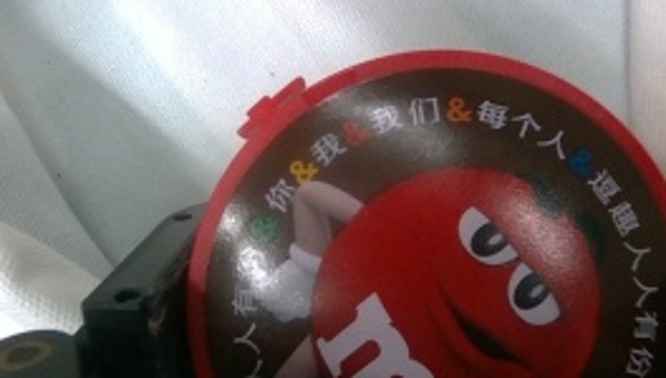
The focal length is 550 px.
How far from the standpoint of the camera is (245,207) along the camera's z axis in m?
0.06

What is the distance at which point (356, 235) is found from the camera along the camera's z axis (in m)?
0.06

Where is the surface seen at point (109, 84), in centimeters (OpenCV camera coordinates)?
(-5.7, -2.7, 14.5)

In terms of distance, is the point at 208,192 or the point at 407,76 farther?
the point at 208,192

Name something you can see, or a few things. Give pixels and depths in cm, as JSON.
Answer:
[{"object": "round red candy tub", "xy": [445, 291], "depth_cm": 6.1}]

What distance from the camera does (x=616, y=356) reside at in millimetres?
59

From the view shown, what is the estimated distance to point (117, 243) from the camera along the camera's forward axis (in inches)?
5.57

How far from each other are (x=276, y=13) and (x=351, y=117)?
9.1 centimetres

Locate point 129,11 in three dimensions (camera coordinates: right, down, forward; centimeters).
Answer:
(-5.2, -4.6, 14.5)

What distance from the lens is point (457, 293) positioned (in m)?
0.06

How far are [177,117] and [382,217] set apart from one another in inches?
3.81

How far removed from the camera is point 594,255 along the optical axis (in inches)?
2.33

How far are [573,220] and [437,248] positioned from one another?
15 mm

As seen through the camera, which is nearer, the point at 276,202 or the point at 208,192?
the point at 276,202

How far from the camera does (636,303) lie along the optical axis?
59 millimetres

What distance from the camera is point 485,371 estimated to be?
6.0 cm
